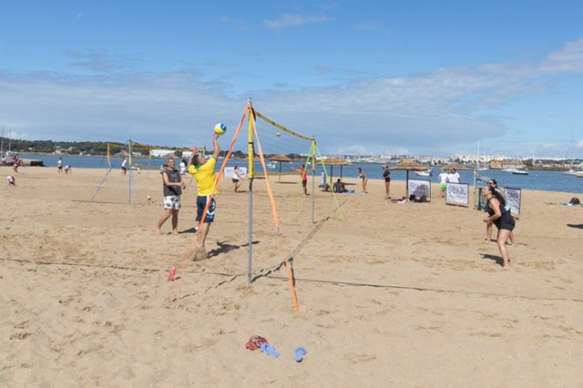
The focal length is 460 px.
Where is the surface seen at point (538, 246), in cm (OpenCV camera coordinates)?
(450, 95, 838)

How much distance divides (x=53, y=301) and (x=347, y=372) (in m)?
3.06

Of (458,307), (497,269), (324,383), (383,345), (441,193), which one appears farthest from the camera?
(441,193)

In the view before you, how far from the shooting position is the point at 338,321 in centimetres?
432

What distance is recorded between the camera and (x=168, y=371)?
3.36 m

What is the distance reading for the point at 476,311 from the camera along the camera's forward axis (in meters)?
4.61

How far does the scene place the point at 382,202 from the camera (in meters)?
16.8

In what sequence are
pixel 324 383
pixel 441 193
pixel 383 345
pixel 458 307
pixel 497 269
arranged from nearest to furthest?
pixel 324 383, pixel 383 345, pixel 458 307, pixel 497 269, pixel 441 193

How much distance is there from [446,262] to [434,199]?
11975 millimetres

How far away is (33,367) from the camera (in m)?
3.33

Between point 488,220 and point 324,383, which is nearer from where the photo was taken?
point 324,383

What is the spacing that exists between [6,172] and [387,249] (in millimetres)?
34172

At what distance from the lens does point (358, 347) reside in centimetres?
380

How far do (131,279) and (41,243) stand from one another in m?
2.86

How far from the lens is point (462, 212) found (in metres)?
13.6

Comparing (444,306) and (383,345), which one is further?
(444,306)

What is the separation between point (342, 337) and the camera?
398 cm

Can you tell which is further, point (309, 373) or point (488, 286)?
point (488, 286)

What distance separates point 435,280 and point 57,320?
427cm

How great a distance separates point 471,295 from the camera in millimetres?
5152

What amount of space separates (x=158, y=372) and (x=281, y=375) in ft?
2.94

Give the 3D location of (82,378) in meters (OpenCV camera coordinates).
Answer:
(-1.46, 1.29, 3.22)

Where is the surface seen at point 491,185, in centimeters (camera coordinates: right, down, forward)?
(341, -15, 785)
